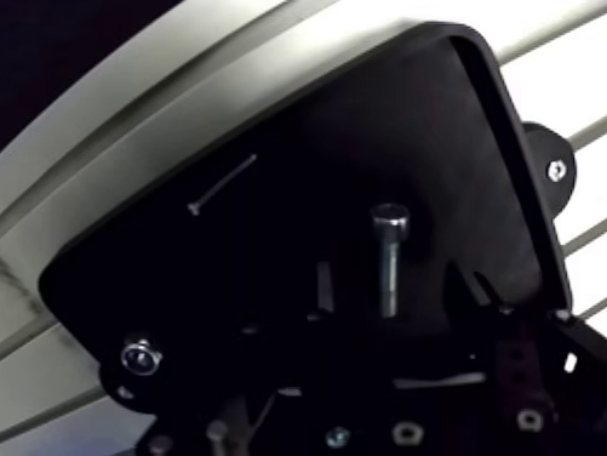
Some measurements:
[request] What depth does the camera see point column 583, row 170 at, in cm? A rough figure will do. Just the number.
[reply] 18
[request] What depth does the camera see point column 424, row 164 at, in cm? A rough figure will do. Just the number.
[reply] 17
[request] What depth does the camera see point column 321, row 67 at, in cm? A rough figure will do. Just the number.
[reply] 16
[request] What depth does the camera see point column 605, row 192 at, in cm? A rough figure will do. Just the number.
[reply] 18
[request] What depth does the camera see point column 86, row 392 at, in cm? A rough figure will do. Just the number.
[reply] 23
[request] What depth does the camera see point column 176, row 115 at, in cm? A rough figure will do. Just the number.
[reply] 16
